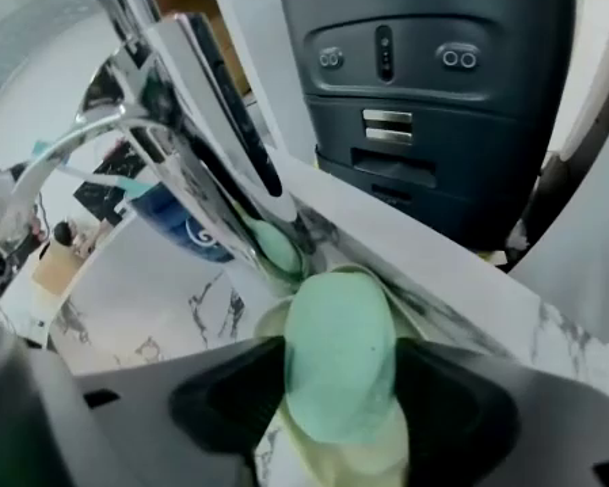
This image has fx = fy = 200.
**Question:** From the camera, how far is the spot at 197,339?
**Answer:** Its depth is about 0.298 metres.

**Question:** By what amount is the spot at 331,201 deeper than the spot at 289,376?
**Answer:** By about 0.037 metres.

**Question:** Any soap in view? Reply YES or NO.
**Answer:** YES

